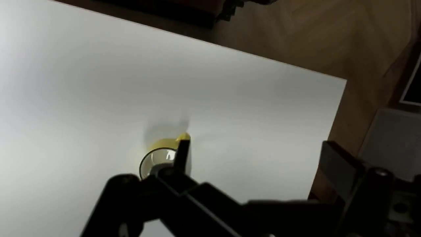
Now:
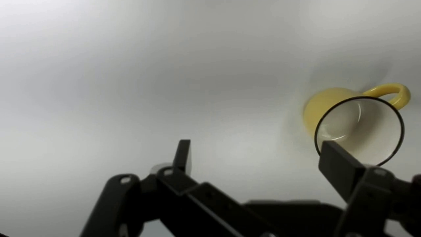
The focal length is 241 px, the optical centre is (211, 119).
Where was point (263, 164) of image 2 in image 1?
hidden
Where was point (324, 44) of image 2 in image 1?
[144, 115]
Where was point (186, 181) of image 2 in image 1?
on the gripper
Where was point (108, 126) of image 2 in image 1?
[1, 207]
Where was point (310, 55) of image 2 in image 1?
[138, 123]
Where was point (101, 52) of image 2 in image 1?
out of view
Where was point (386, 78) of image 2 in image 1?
[188, 126]
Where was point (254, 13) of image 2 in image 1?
[92, 106]
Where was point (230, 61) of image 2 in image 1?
[86, 138]
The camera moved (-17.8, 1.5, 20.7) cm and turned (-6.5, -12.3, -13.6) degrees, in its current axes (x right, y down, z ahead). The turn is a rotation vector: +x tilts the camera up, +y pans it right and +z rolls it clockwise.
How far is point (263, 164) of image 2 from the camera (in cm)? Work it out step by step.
Same point in image 1: hidden, so can't triangulate
Estimated depth ~ 41.1 cm
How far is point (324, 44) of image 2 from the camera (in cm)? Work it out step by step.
Same point in image 1: (144, 115)
Lens distortion: small
With the camera's turn undone = (144, 115) rotated by (6.5, 12.3, 13.6) degrees = (202, 79)
Parallax in x = 202 - 324 = -122 px
Pixels from centre = 202 - 211 = -9 px
Depth = (focal length * move right - pixels from centre * move ahead) / parallax = (241 * (-17.8) - (-9) * 20.7) / (-122) = (-4289.8 - (-186.3)) / (-122) = -4103.5 / (-122) = 33.6 cm
